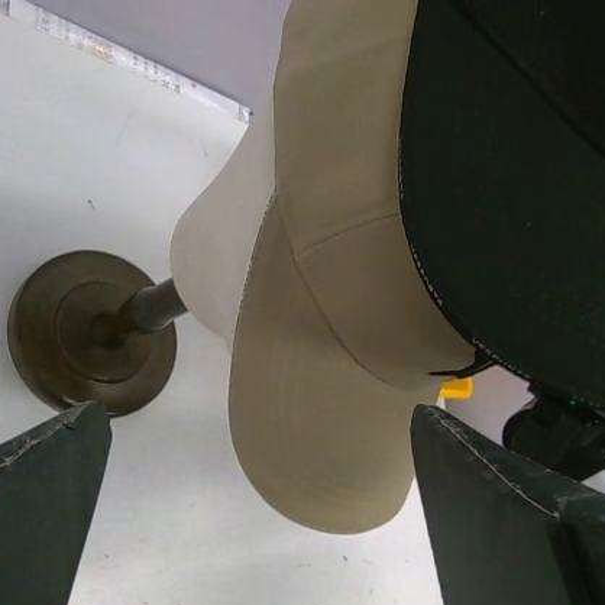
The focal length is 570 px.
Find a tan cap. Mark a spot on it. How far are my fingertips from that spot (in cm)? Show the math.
Where the fingertips would meet: pixel (258, 417), depth ~ 14.9 cm
Tan cap: pixel (291, 259), depth ~ 22.3 cm
Ahead = object depth - fingertip depth = 22.3 - 14.9 = 7.4 cm
Right of the fingertips ~ 1.0 cm
Down from the fingertips ~ -5.3 cm
Distance = sqrt(ahead**2 + right**2 + down**2) = sqrt(7.4**2 + 1.0**2 + (-5.3)**2) = 9.2 cm
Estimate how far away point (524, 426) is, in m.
0.417
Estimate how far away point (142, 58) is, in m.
0.628
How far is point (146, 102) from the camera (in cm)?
61.6
